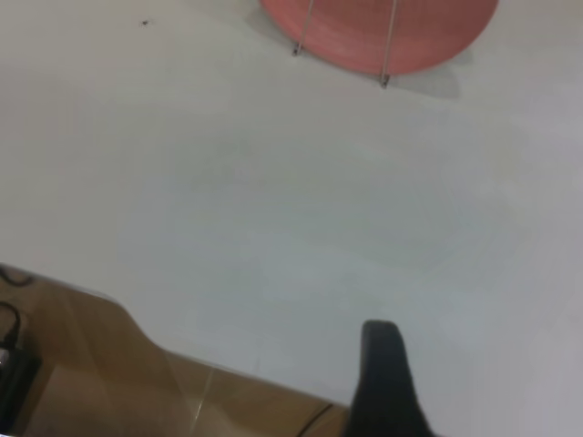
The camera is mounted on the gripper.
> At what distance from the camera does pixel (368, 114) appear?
around 48.2 cm
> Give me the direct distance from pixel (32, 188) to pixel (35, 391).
around 76.3 cm
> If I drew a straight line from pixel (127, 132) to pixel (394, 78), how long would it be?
around 23.8 cm
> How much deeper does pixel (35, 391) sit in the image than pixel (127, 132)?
around 59.8 cm
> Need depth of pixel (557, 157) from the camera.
around 47.7 cm
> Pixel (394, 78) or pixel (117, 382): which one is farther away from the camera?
pixel (117, 382)
